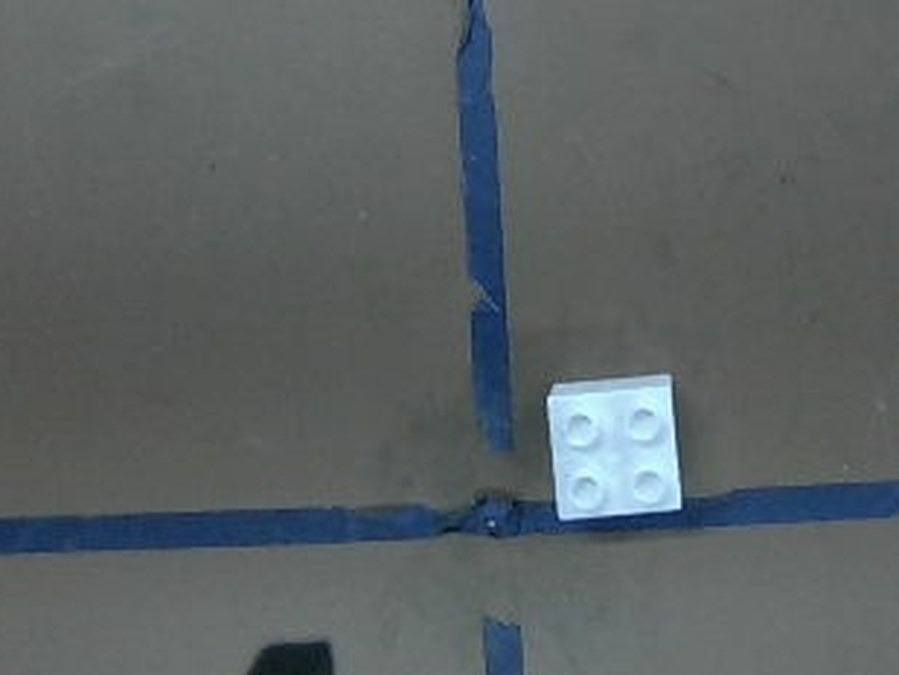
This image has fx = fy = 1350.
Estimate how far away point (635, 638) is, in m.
0.365
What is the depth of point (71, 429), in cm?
37.0
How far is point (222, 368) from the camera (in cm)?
36.8
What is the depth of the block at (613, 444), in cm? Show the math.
Real size ≈ 3.5 cm
Endpoints: (608, 379), (620, 515)
Size in pixels = √((620 - 608)² + (515 - 379)²) = 137 px
Distance from the camera = focal length × real size / size in pixels = 1350 × 3.5 / 137 = 34.5 cm
